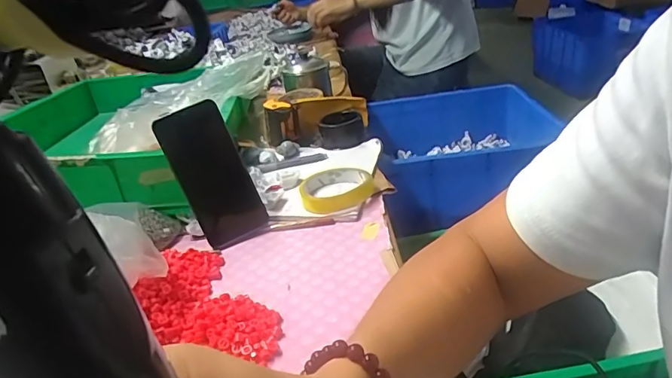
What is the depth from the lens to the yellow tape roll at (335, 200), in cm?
62.8
